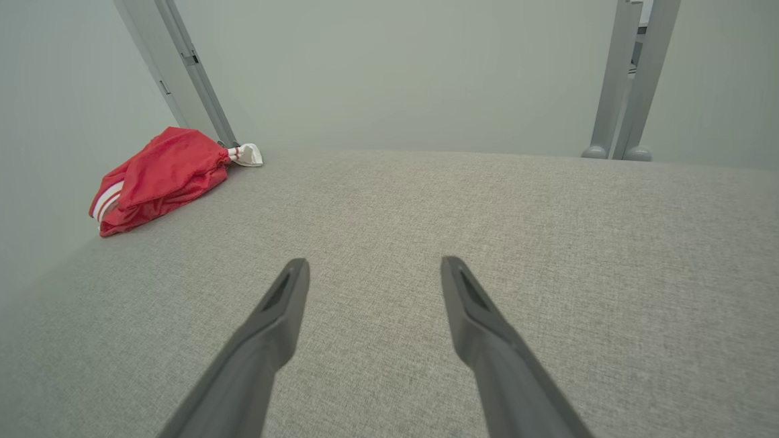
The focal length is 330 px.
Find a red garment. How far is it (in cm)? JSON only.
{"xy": [176, 168], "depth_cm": 44.0}
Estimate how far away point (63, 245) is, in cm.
70.4
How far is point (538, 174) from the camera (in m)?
0.334
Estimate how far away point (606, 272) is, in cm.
21.6
